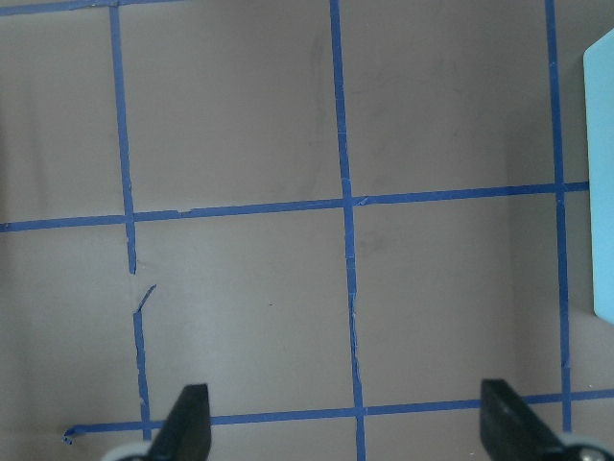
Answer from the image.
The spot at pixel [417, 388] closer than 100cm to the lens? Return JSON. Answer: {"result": true}
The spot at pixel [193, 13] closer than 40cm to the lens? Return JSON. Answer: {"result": false}
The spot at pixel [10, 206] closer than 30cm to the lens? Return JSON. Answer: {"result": false}
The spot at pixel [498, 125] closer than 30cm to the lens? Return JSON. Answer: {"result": false}
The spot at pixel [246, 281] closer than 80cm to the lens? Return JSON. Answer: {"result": true}
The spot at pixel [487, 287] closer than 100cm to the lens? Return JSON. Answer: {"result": true}
